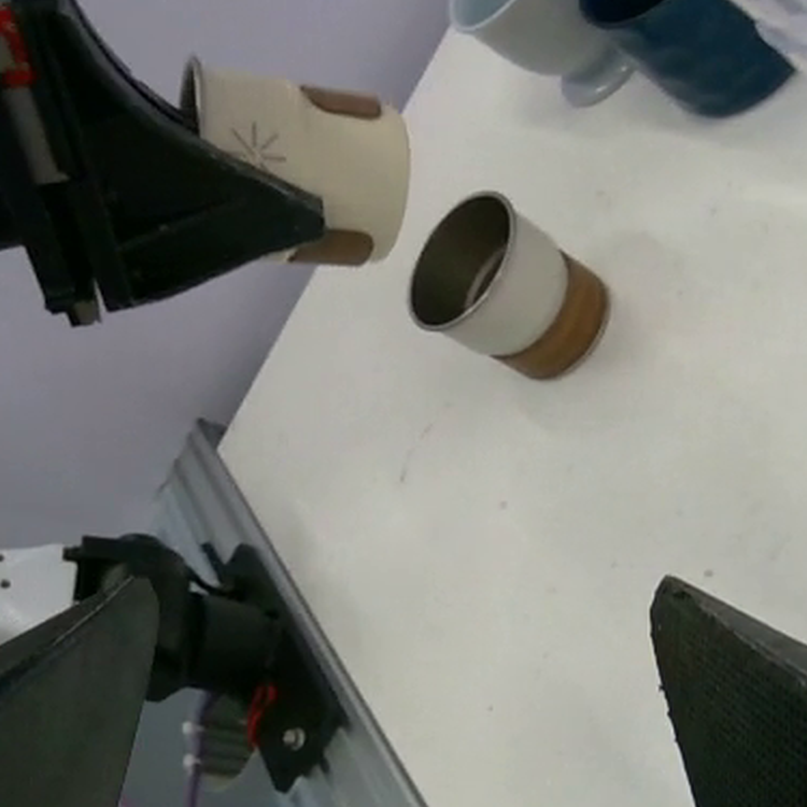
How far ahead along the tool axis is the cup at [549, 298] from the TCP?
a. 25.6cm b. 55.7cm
a
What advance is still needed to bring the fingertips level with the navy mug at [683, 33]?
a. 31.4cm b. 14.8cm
a
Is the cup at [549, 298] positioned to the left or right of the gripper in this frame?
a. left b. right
b
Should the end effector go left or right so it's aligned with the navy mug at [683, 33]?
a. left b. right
b
